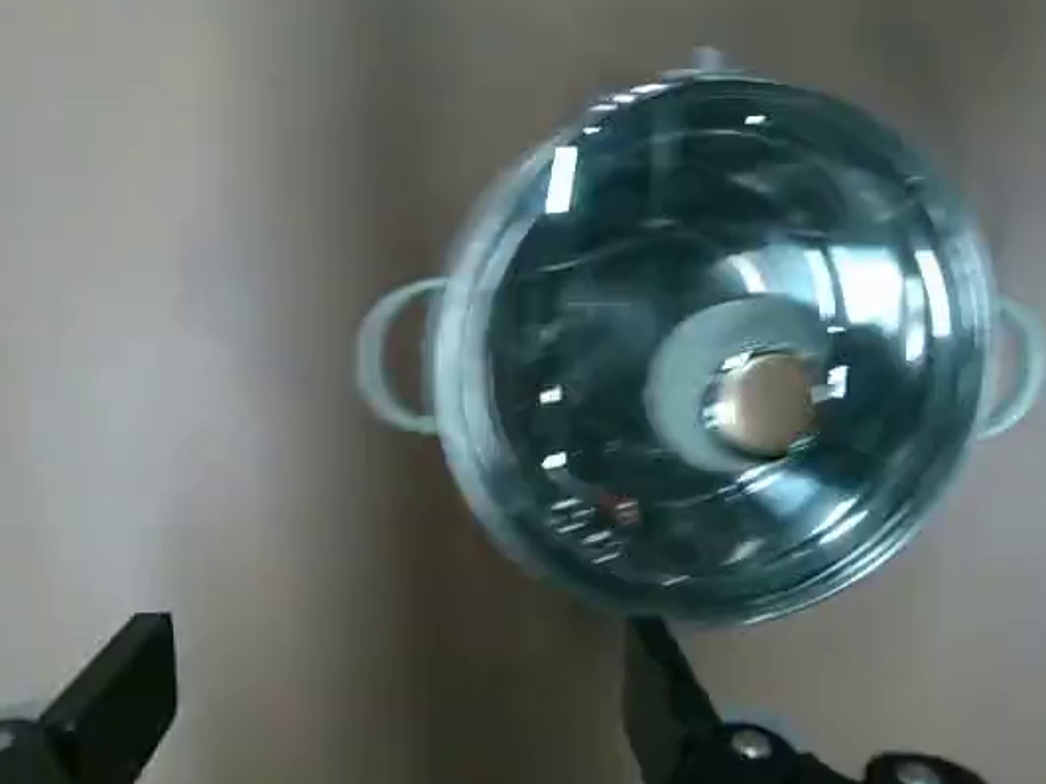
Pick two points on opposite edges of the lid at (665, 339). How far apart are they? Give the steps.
Physical size ≈ 24.8 cm
Edge pixels: (445, 290), (978, 409)
Apparent size = √((978 - 445)² + (409 - 290)²) = 546 px
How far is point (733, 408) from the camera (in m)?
0.26
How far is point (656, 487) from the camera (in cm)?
36.6
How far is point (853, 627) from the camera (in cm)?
49.7
